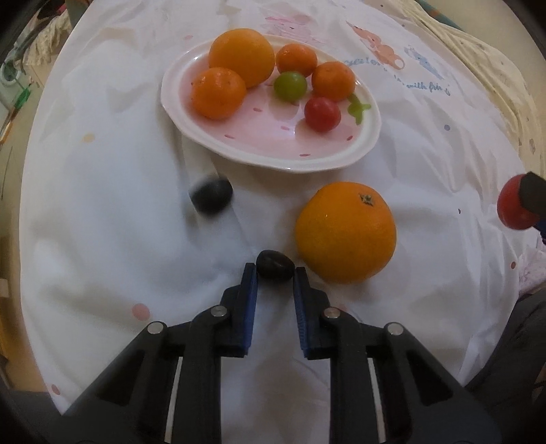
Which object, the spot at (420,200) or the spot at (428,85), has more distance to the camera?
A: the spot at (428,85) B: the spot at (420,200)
A

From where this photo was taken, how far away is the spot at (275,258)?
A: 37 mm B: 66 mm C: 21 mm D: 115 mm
D

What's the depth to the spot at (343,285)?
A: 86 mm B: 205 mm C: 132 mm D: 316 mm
C

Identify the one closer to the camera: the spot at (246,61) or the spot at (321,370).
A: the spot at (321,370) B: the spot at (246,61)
A

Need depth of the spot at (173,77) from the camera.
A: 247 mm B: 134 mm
B

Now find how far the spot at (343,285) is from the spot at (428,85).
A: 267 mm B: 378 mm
B

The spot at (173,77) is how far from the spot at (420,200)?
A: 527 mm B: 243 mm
B

